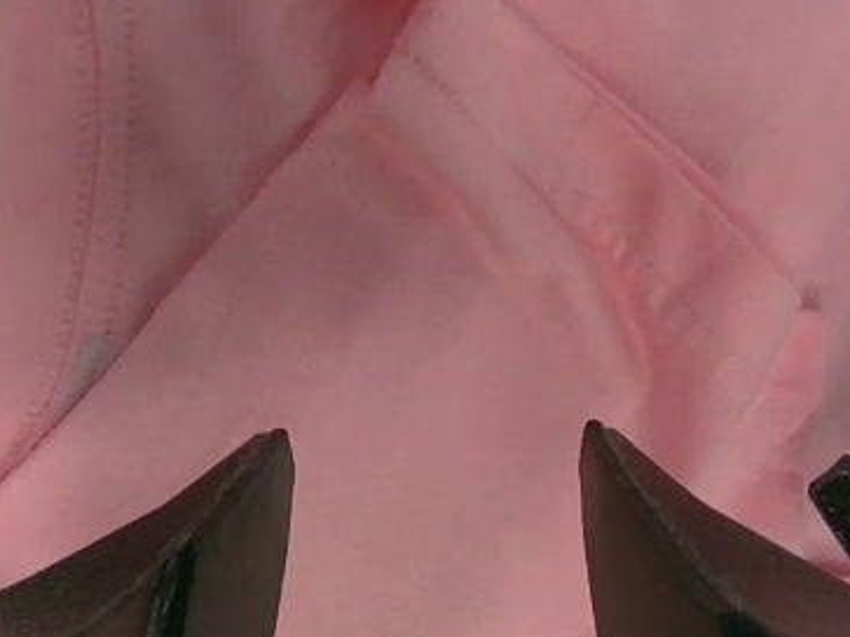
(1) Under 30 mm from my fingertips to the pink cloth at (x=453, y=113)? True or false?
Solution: False.
